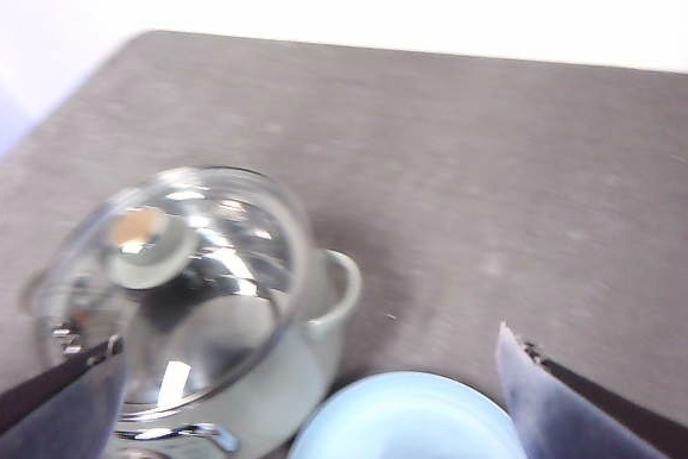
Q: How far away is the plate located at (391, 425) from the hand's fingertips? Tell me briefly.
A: approx 34.5 cm
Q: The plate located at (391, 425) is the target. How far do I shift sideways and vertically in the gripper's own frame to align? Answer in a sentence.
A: It's 6.3 cm to the right and 22.9 cm down in the gripper's frame.
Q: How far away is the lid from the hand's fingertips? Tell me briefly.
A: approx 28.5 cm
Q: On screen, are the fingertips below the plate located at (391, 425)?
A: No.
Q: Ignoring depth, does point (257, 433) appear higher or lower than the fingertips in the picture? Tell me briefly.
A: Point (257, 433) is lower in the picture.
